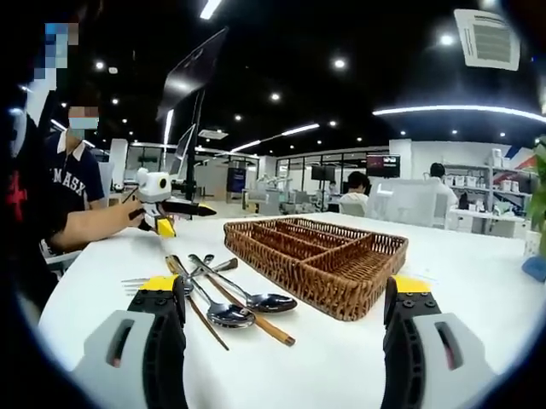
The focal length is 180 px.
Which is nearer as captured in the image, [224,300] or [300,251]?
[224,300]

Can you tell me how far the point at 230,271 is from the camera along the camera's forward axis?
281 mm

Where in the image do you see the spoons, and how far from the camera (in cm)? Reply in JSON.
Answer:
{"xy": [227, 313], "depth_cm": 15.3}

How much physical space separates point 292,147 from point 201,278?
5604mm

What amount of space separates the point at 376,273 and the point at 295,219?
0.322 m

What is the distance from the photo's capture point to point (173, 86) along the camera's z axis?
74.3 centimetres

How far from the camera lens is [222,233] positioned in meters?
0.521

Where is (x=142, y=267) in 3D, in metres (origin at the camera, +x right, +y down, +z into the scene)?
(-0.238, 0.116, 0.221)

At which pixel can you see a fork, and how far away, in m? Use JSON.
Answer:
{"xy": [141, 279], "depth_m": 0.187}

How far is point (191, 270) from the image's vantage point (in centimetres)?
25.8

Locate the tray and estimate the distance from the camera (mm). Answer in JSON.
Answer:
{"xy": [290, 273], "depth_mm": 228}

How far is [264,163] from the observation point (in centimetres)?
558.5

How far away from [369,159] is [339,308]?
10.358 feet

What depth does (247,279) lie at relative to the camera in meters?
0.261

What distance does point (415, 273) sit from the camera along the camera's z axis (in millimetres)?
261

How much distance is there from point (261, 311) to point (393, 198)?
1010 millimetres

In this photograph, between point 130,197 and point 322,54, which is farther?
point 322,54

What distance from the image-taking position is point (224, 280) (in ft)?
0.771

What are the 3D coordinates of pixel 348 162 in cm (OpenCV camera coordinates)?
(203.5, -113.5, 522.0)
